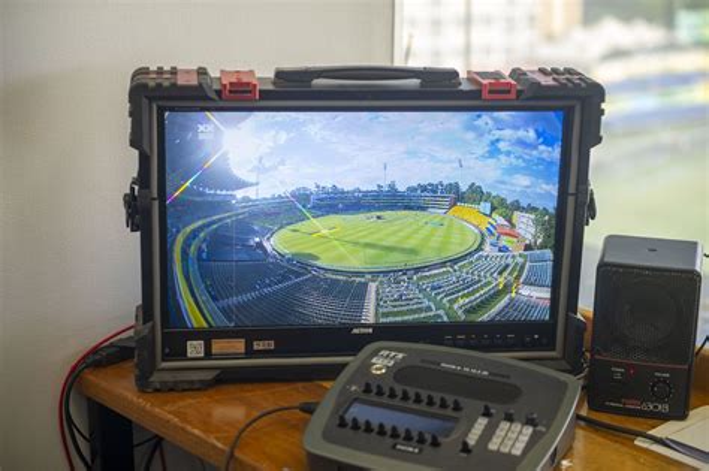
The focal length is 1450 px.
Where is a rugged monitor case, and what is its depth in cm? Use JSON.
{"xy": [358, 94], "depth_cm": 169.4}
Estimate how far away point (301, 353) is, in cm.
175.1
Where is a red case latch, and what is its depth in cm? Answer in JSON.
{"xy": [494, 85], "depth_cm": 169.7}
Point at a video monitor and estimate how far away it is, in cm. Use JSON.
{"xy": [356, 219], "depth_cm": 172.1}
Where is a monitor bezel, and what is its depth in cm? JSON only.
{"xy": [404, 331], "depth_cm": 175.6}
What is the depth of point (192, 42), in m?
1.889
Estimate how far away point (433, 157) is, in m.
1.718
